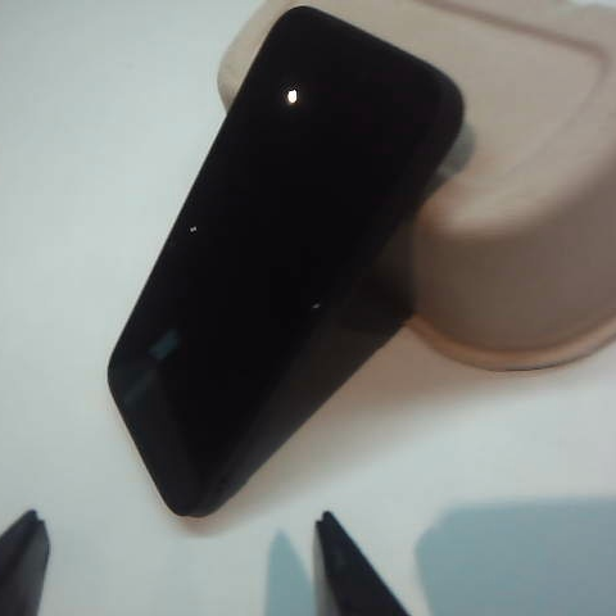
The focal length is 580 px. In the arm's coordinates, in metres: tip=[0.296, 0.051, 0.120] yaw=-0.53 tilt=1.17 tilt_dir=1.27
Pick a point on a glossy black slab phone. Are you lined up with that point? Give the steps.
Glossy black slab phone: at (280, 257)
Going straight down, the gripper lands at: (370, 598)
Error right in the picture ≈ -0.003 m
Error up in the picture ≈ 0.089 m
Picture right, in the arm's axes = (cos(yaw), sin(yaw)) = (cos(-0.53), sin(-0.53)) = (0.863, -0.506)
Picture up, in the arm's axes = (-sin(yaw), cos(yaw)) = (0.506, 0.863)
Move = error right * picture right + error up * picture up = -0.003 * (0.863, -0.506) + 0.089 * (0.506, 0.863) = (0.042, 0.078) m
Target = tip + move = (0.296, 0.051) + (0.042, 0.078) = (0.338, 0.129) m
Distance to move = sqrt(0.042^2 + 0.078^2) = 0.089 m
Lined up (within 0.02 m)? 0.089 >= 0.02, so no
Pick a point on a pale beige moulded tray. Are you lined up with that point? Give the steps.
Pale beige moulded tray: at (537, 218)
Going straight down, the gripper lands at: (370, 598)
Error right in the picture ≈ 0.067 m
Error up in the picture ≈ 0.078 m
Picture right, in the arm's axes = (cos(yaw), sin(yaw)) = (cos(-0.53), sin(-0.53)) = (0.863, -0.506)
Picture up, in the arm's axes = (-sin(yaw), cos(yaw)) = (0.506, 0.863)
Move = error right * picture right + error up * picture up = 0.067 * (0.863, -0.506) + 0.078 * (0.506, 0.863) = (0.097, 0.033) m
Target = tip + move = (0.296, 0.051) + (0.097, 0.033) = (0.393, 0.084) m
Distance to move = sqrt(0.097^2 + 0.033^2) = 0.102 m
Lined up (within 0.02 m)? 0.102 >= 0.02, so no
